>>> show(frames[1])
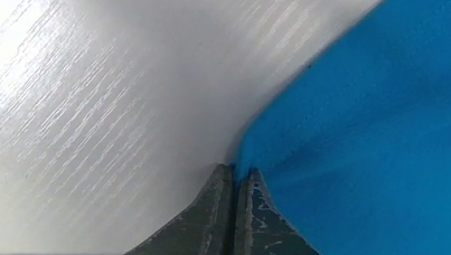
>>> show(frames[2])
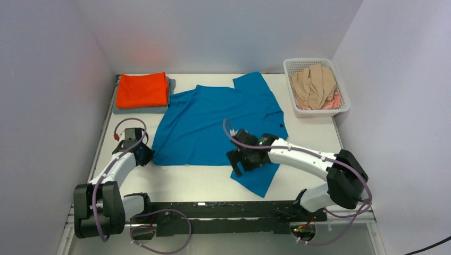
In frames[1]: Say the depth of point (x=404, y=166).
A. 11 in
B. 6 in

B.

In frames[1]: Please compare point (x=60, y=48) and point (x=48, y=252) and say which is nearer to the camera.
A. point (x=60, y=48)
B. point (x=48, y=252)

A.

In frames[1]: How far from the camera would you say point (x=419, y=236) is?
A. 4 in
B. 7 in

B.

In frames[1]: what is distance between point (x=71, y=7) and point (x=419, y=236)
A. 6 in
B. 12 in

A.

